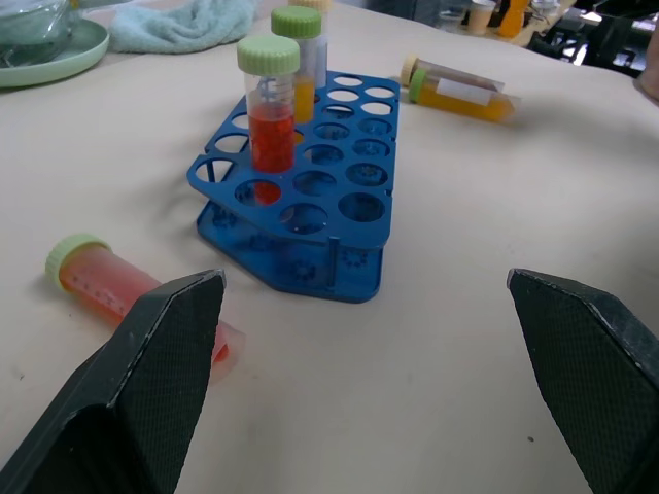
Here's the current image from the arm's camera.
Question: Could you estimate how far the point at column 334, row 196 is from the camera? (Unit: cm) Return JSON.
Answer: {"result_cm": 25}

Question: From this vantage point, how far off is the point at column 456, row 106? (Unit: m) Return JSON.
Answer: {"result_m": 0.44}

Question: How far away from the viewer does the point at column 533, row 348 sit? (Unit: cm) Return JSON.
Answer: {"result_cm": 9}

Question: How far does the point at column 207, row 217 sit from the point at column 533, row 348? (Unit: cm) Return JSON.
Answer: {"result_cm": 24}

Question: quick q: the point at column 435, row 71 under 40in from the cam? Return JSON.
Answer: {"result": true}

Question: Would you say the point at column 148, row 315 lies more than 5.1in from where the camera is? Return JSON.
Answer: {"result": false}

